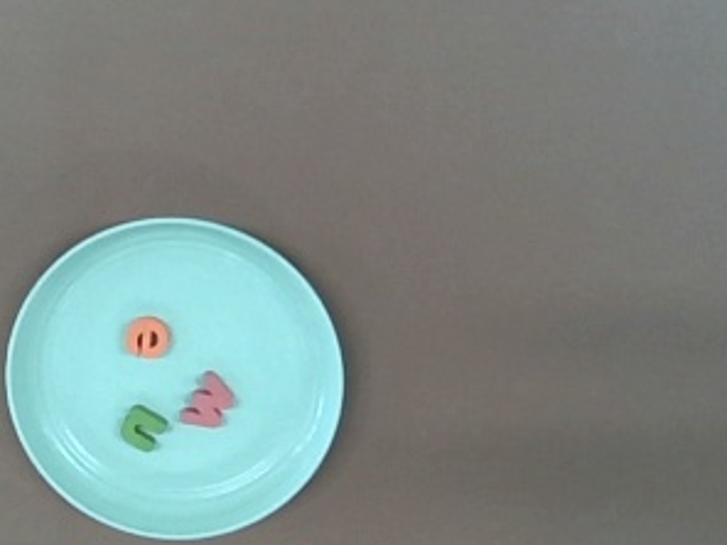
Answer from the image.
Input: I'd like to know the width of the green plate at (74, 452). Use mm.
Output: Best guess: 199 millimeters.
